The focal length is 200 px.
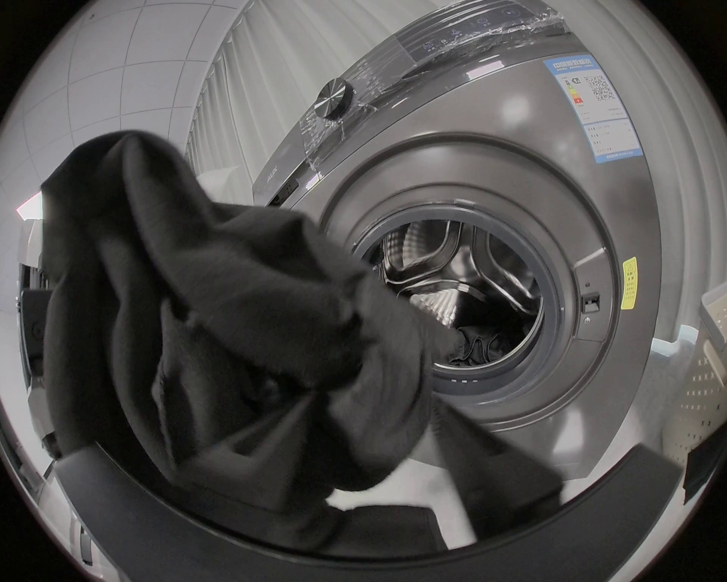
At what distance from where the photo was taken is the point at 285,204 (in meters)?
0.33

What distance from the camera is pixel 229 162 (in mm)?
1097

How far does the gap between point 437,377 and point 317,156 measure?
43.7cm

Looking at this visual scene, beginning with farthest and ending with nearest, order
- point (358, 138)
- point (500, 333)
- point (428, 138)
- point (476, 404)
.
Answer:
point (500, 333) > point (476, 404) > point (358, 138) > point (428, 138)

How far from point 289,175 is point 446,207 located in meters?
0.25

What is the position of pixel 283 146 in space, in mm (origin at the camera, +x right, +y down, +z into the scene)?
(-140, -249, 279)

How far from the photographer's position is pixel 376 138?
193 mm

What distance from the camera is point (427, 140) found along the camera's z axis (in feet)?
0.56

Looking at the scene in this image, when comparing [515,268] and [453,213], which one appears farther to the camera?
[515,268]

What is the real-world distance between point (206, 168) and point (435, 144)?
90.46 inches

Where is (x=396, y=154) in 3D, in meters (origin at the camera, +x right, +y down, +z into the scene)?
(0.037, -0.158, 0.200)

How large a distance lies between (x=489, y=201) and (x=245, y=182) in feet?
4.51

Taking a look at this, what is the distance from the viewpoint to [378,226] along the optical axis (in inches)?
9.75

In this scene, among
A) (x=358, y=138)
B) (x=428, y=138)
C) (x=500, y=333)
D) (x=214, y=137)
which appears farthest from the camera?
(x=214, y=137)

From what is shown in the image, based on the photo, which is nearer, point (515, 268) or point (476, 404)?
point (476, 404)

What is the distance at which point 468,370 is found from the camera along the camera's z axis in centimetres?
33.2

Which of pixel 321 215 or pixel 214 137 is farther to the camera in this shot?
pixel 214 137

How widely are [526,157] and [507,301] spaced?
40.6 cm

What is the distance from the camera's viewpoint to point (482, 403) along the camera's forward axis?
0.25 metres

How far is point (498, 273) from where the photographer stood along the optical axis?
1.400 ft

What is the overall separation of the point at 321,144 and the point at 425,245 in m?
0.38

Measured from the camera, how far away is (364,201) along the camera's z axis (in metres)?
0.25

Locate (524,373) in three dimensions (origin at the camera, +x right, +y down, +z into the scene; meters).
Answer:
(0.213, 0.110, 0.203)
